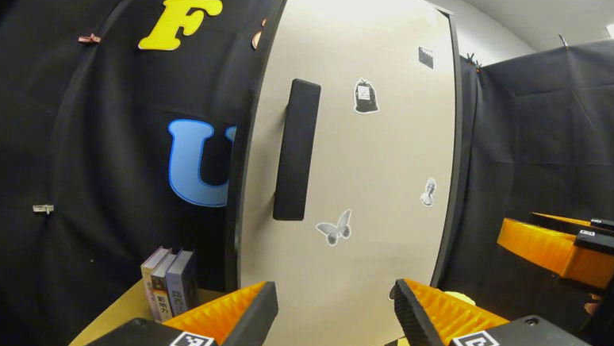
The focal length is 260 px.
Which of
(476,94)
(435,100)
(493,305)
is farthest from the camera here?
(476,94)

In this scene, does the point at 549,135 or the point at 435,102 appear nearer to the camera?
the point at 435,102

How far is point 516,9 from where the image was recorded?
1.017 meters

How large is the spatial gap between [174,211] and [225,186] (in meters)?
0.203

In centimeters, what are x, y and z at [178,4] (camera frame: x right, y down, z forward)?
(-56.5, -77.7, 73.1)

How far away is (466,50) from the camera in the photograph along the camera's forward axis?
1168mm

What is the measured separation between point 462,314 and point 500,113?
136.7 centimetres

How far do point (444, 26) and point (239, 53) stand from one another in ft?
2.261

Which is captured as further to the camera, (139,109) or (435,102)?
(139,109)

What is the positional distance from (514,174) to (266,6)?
141.1cm

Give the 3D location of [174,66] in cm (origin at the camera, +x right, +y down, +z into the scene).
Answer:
(-48.3, -42.0, 74.4)

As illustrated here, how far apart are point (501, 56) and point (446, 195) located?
174.2 cm

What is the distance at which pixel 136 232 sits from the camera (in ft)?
2.359

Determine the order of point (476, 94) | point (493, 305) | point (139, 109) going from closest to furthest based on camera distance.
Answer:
point (139, 109) < point (493, 305) < point (476, 94)

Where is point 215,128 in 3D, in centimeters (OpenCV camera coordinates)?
(-30.3, -16.0, 78.2)

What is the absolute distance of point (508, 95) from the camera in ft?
3.121

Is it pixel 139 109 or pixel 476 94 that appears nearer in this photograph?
pixel 139 109

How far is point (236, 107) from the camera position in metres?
0.799

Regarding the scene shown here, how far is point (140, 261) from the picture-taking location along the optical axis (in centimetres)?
72.1

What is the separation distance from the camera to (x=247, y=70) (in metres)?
0.809

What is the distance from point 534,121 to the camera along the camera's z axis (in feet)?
2.676

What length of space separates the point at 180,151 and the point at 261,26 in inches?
23.86

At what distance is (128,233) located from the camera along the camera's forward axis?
28.10 inches
